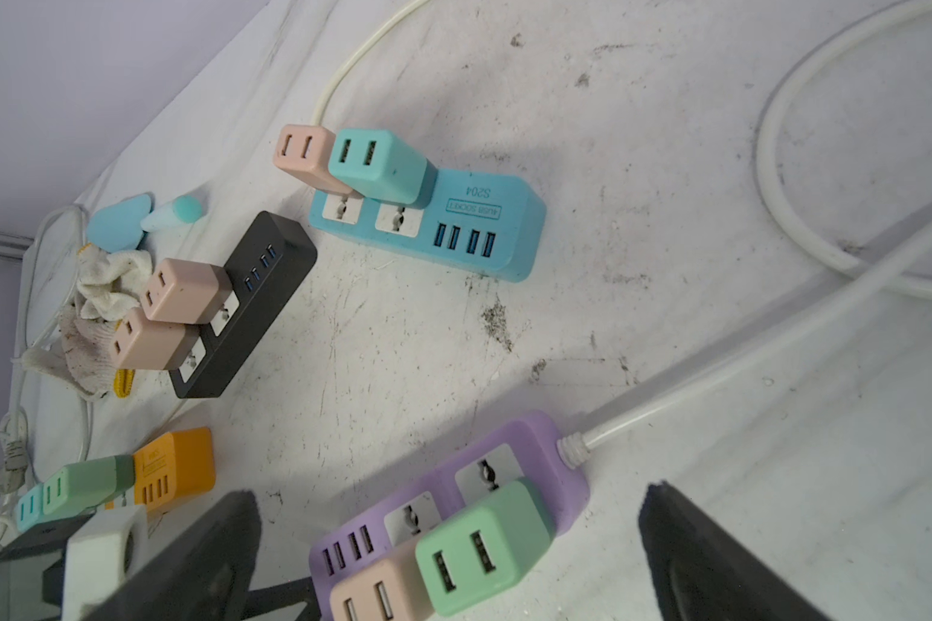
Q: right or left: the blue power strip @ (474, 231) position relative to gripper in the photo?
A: Right.
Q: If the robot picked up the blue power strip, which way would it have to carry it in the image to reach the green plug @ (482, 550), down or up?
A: Down.
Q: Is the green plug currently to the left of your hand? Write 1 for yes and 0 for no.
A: 0
